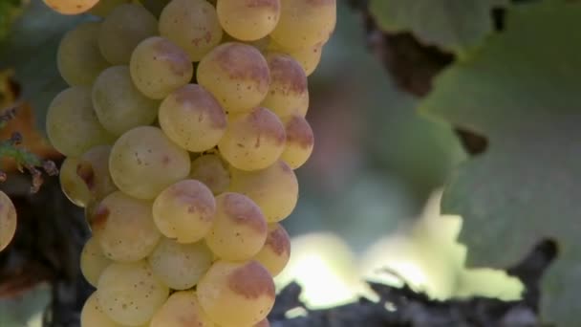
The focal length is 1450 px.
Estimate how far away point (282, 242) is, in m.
0.311
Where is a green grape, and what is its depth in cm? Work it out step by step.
Pixel: (146, 163)
Opposite edges: (109, 163), (189, 161)
Size in pixels = √((189 − 109)² + (163 − 161)²) = 80 px
Actual size ≈ 1.7 cm
Depth = focal length × actual size / size in pixels = 1450 × 1.7 / 80 = 30.8 cm
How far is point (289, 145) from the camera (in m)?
0.315
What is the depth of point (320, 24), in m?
0.313
